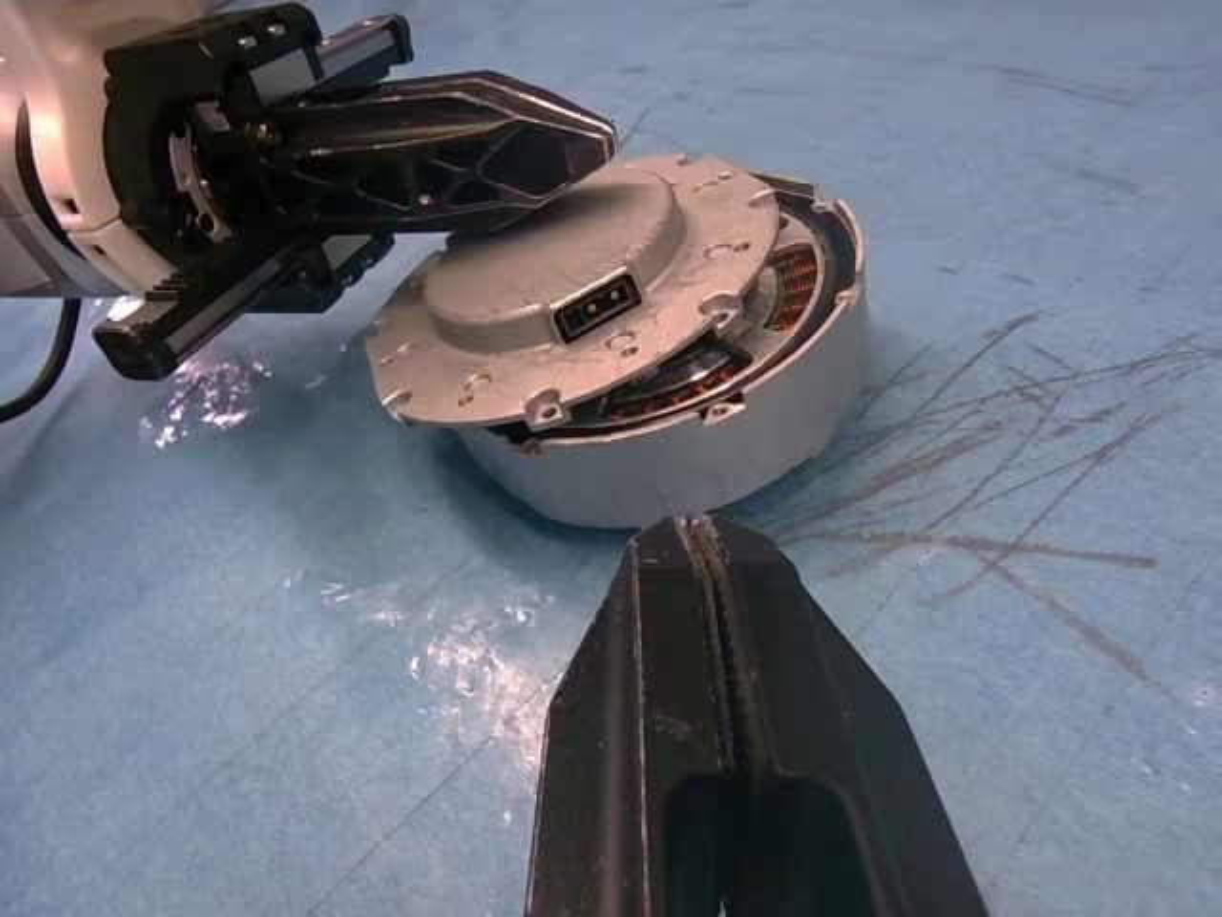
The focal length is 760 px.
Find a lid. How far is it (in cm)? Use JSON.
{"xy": [575, 304], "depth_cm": 13.8}
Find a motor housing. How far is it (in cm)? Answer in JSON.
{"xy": [709, 449], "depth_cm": 13.2}
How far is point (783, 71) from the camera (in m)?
0.288
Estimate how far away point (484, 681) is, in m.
0.149
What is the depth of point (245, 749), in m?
0.154
